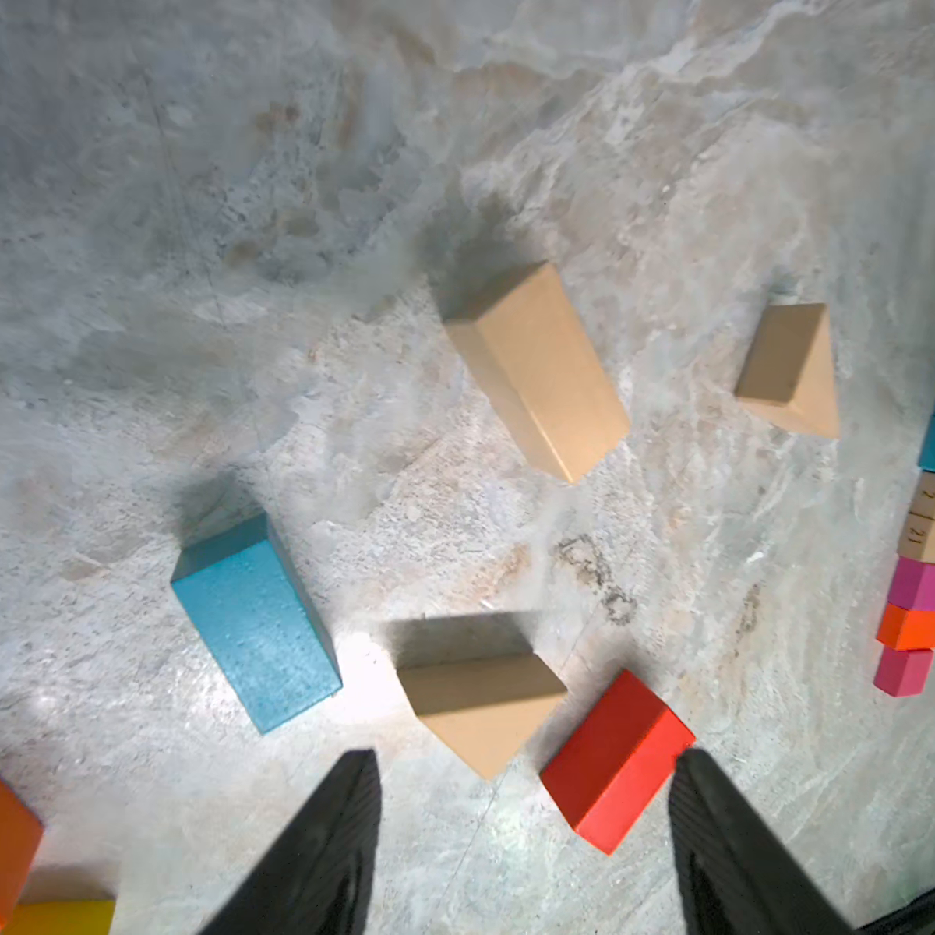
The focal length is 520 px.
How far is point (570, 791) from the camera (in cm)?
21.5
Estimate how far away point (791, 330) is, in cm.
21.5
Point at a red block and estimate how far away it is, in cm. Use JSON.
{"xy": [611, 767], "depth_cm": 21.1}
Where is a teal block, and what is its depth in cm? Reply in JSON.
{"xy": [237, 589], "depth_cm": 13.6}
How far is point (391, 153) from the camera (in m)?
0.152
